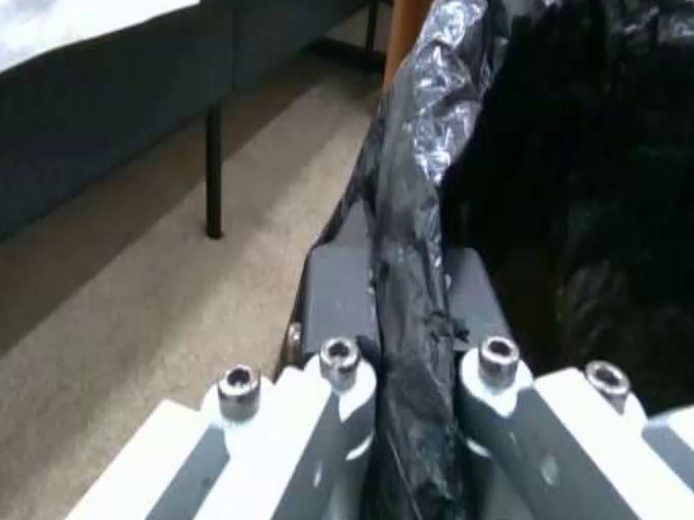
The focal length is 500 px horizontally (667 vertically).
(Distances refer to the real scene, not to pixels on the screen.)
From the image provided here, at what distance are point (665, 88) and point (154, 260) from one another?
2.294 ft

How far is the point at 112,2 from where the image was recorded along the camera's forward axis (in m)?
0.378

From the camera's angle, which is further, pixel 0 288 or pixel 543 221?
pixel 0 288

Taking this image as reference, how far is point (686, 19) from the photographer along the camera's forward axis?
175 mm

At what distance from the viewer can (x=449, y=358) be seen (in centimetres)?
9.8

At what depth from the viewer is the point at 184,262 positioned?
29.89 inches

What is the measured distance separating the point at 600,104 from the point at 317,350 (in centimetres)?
14.3

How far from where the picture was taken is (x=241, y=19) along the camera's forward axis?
27.21 inches

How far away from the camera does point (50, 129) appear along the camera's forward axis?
41.7 centimetres

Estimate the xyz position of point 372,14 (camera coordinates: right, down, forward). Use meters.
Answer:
(0.080, -0.586, 1.568)

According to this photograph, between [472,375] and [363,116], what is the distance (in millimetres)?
1268

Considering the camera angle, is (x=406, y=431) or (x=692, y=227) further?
(x=692, y=227)

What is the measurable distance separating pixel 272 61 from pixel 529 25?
2.413ft

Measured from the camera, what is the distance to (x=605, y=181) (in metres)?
0.196

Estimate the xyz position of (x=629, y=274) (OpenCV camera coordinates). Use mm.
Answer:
(116, 4, 205)

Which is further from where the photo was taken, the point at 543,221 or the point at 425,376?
the point at 543,221

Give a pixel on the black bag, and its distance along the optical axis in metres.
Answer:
[407,280], 0.106 metres

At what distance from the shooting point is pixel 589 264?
20.7 centimetres
